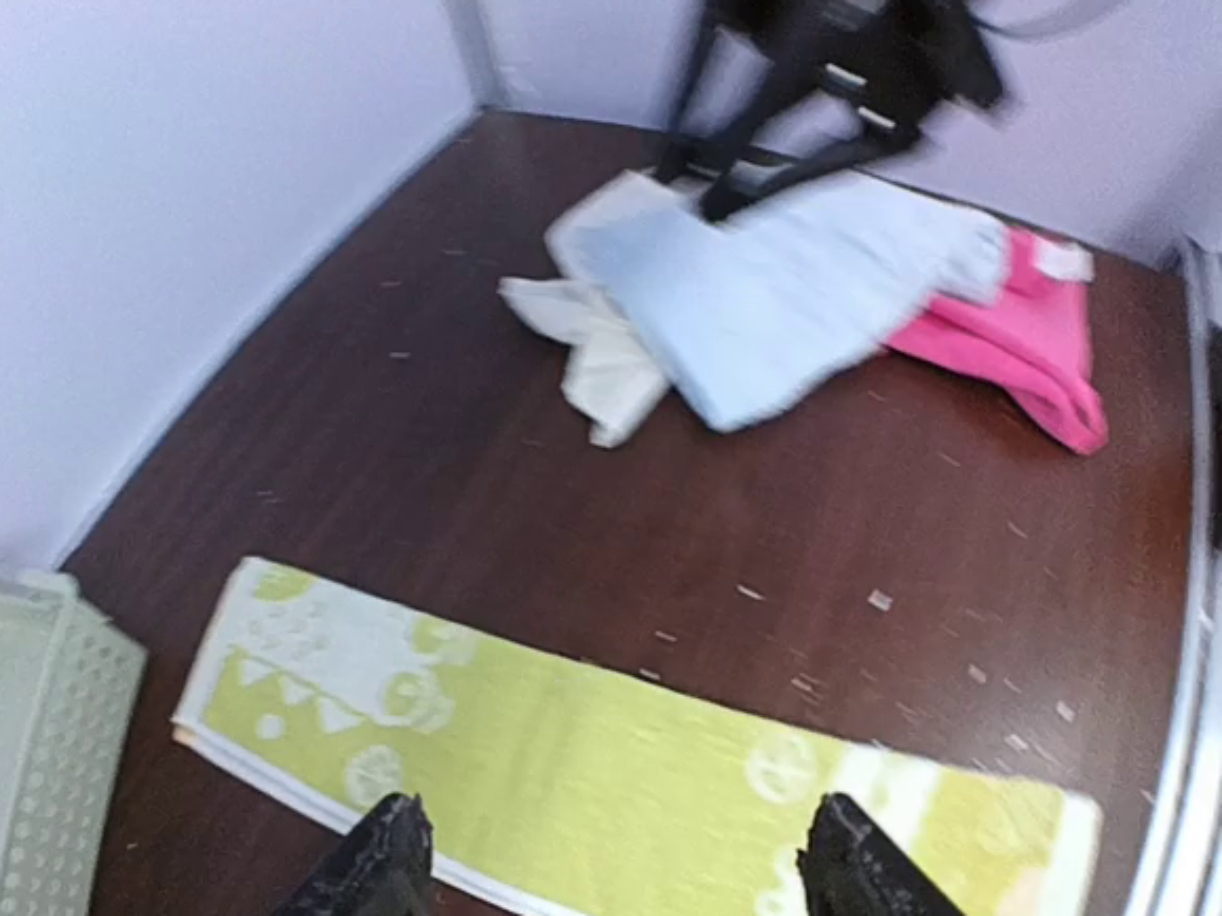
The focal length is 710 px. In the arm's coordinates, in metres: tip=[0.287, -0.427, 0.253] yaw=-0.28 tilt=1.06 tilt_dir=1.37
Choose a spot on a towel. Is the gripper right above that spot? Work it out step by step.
Towel: pixel (608, 762)
Where the gripper would land: (689, 888)
Error right in the image: about -0.037 m
Error up in the image: about 0.063 m
Image right, in the arm's axes = (cos(yaw), sin(yaw)) = (cos(-0.28), sin(-0.28)) = (0.961, -0.276)
Image up, in the arm's axes = (-sin(yaw), cos(yaw)) = (0.276, 0.961)
Move = error right * image right + error up * image up = -0.037 * (0.961, -0.276) + 0.063 * (0.276, 0.961) = (-0.018, 0.071) m
New position = tip + move = (0.287, -0.427) + (-0.018, 0.071) = (0.269, -0.356) m
Distance to move = sqrt((-0.018)^2 + 0.071^2) = 0.073 m
Lined up (within 0.02 m)? 0.073 >= 0.02, so no
